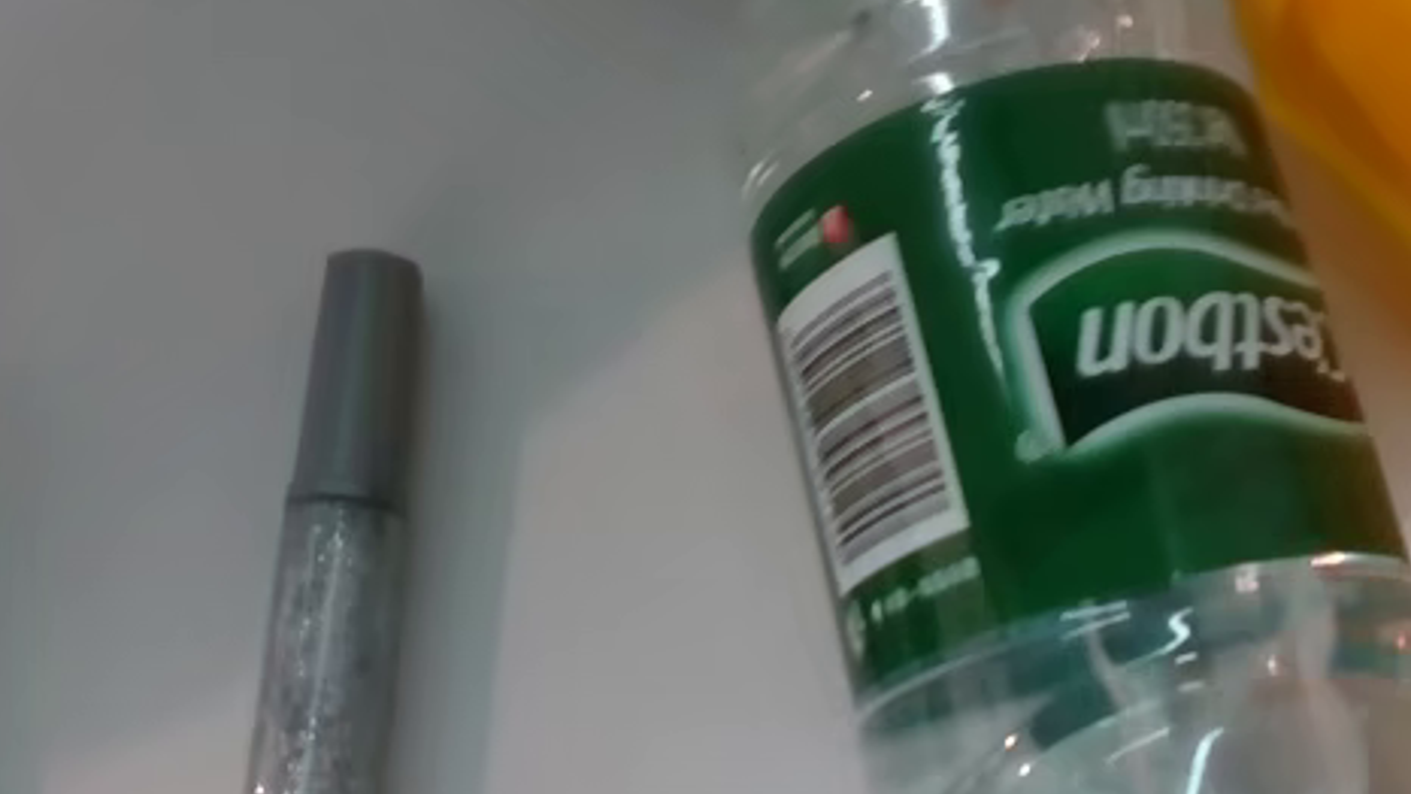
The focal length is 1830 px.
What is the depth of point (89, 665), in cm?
22.2
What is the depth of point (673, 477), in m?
0.231
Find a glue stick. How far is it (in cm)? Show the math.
Location: (307, 759)
Endpoints: (255, 727), (390, 746)
Apparent size = sqrt((390 - 255)^2 + (746 - 727)^2) = 136 px
Real size: about 1.5 cm
Distance from the camera = focal length * real size / apparent size = 1830 * 1.5 / 136 = 20.2 cm
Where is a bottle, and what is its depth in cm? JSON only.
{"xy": [1140, 543], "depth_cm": 16.8}
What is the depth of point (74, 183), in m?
0.243
